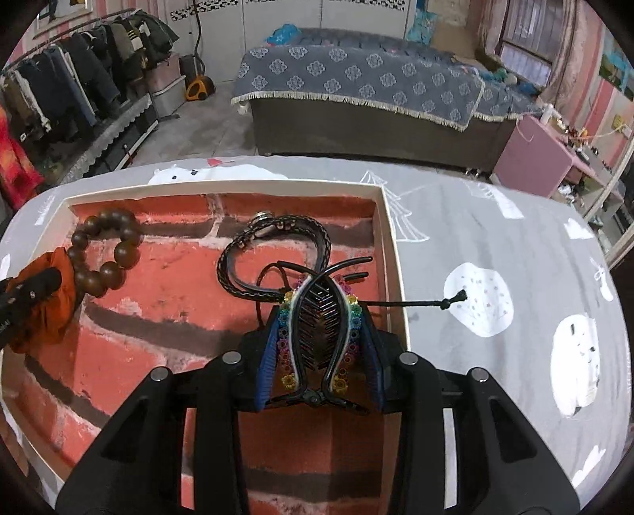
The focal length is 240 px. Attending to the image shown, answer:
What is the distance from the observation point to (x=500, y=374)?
10.8cm

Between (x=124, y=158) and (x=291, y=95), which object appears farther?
(x=124, y=158)

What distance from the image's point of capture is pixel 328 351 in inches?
3.86

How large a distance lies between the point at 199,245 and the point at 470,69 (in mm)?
2460

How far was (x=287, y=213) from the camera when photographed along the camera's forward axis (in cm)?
17.3

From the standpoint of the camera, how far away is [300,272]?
0.144m

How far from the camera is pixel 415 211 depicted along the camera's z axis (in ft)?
0.603

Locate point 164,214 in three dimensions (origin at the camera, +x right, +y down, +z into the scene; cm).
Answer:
(-12.8, -3.1, 17.6)

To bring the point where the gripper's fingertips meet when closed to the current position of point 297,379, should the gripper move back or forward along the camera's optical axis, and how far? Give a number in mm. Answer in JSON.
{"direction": "back", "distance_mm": 43}

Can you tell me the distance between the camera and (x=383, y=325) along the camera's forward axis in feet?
0.416

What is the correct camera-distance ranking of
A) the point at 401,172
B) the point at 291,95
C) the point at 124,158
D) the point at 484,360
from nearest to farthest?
the point at 484,360
the point at 401,172
the point at 291,95
the point at 124,158

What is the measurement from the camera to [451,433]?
9.3cm

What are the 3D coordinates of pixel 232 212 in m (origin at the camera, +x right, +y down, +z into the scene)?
(-0.063, -0.030, 0.175)

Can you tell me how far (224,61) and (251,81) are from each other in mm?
2223

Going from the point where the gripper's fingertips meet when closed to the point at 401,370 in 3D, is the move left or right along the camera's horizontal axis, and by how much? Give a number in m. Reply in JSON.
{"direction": "right", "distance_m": 0.026}

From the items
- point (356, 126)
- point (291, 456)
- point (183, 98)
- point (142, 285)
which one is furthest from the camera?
point (183, 98)

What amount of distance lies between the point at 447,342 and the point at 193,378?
13.3 cm

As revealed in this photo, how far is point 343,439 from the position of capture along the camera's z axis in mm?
97

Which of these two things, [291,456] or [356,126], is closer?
[291,456]

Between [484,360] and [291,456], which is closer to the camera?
[291,456]

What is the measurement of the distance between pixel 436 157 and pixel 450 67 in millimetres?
604

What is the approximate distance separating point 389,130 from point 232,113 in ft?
4.837

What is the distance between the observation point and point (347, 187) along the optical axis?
15.7 cm

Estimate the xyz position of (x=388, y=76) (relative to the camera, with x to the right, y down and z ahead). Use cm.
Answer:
(35.4, -86.4, 93.8)

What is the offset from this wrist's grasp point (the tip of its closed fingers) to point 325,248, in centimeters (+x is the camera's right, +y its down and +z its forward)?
(0.4, -3.9, 2.1)

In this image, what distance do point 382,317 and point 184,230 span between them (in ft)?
0.508

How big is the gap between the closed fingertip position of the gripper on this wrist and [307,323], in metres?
0.024
